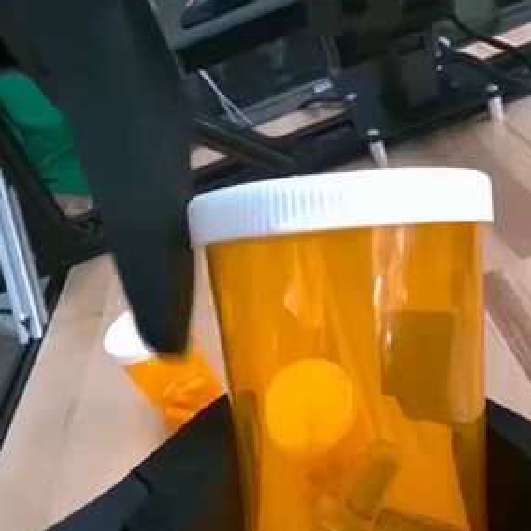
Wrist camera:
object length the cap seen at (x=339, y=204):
1.6 inches.
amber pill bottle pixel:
(x=344, y=444)
